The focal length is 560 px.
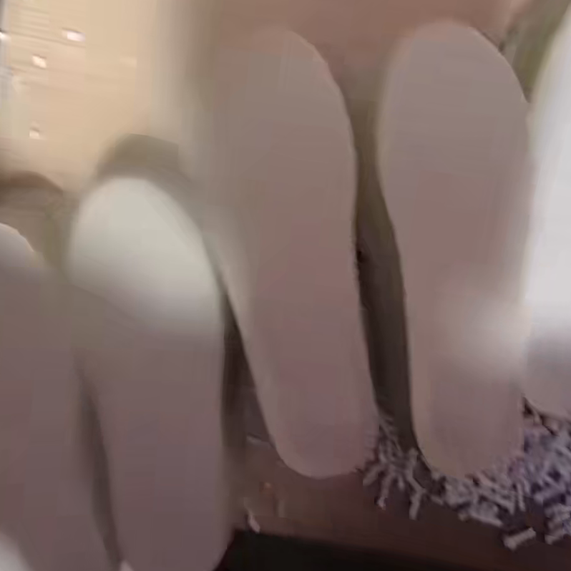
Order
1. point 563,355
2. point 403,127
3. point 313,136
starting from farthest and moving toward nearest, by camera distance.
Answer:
point 563,355 > point 313,136 > point 403,127

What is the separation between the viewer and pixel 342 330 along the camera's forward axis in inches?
13.73

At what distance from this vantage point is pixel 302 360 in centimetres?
35.2

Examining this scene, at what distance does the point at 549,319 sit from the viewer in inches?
14.83

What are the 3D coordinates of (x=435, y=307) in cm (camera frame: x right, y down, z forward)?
(8.6, 1.2, 32.0)

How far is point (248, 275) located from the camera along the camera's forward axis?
348 mm

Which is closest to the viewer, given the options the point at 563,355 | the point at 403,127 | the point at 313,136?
the point at 403,127

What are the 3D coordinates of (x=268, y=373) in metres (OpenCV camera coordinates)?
(-0.011, 0.055, 0.351)

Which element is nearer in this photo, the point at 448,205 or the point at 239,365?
the point at 448,205

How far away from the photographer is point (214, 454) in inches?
13.72

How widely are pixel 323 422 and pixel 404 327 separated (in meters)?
0.08

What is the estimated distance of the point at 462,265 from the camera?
32.1 cm

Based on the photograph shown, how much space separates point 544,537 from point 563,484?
4.7cm

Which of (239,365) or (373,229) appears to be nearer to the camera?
(373,229)

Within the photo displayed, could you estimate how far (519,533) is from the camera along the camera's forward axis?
42.4 cm

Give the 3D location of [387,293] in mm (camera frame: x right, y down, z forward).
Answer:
(59, 4, 322)

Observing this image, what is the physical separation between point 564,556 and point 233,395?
294mm

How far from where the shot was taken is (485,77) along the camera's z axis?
0.31 metres

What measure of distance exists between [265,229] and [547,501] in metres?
0.30

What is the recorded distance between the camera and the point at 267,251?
349 mm

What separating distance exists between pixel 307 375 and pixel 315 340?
0.073 feet

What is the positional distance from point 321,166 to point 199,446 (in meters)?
0.19

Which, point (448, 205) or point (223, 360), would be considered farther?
point (223, 360)
